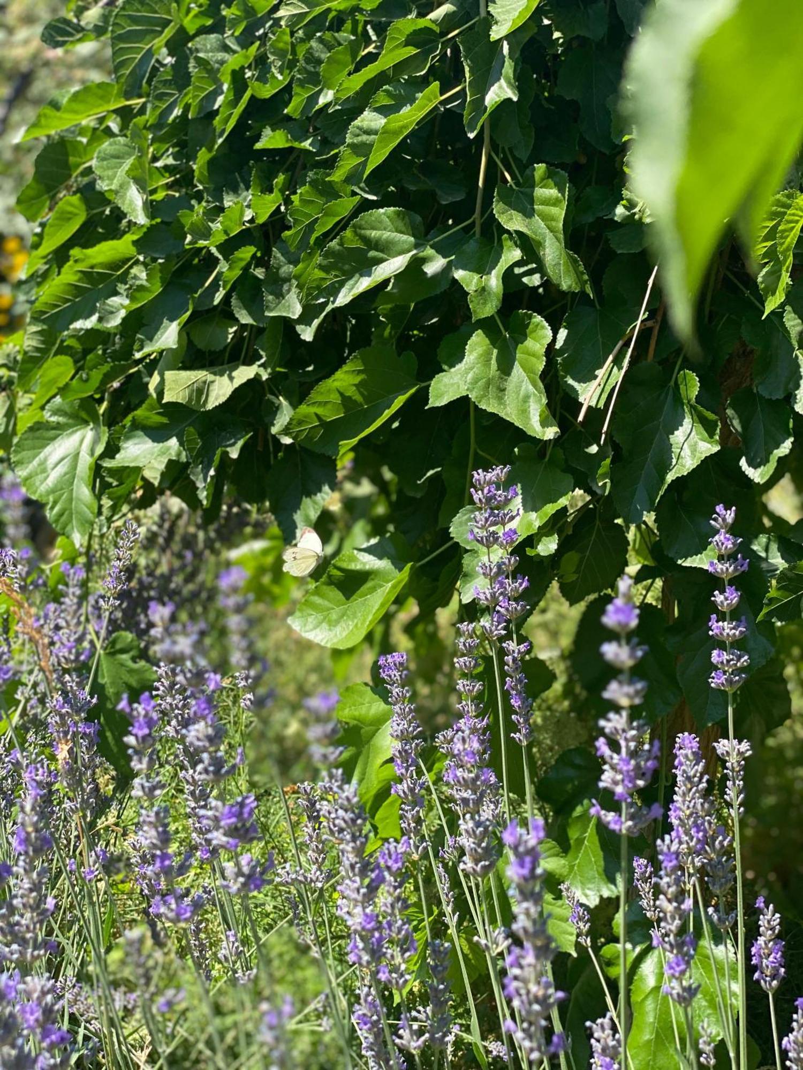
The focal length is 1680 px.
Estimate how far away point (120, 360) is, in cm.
137.0
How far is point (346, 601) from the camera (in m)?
1.223
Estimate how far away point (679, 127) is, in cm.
49.9
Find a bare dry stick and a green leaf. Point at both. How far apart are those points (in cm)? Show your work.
Bare dry stick: pixel (627, 356), depth: about 111.8 cm
Green leaf: pixel (657, 436), depth: about 111.7 cm
Gap in the image plane: about 5.7 cm
Depth gap = 111.8 - 111.7 = 0.1 cm
Straight-line distance = sqrt(gap in the image plane^2 + depth gap^2) = sqrt(5.7^2 + 0.1^2) = 5.7 cm
